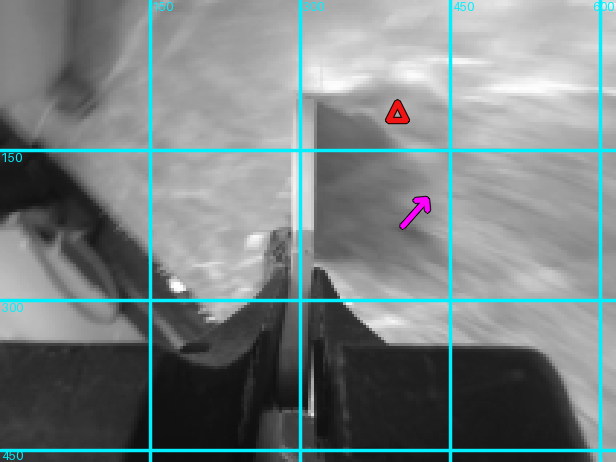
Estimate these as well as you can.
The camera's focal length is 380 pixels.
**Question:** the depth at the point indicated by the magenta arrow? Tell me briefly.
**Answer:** About 23.6 cm from the camera.

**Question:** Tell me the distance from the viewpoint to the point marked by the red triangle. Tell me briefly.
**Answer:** 22.5 cm from the camera.

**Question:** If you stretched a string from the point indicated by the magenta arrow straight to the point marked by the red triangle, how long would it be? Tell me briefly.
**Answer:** About 5.7 cm.

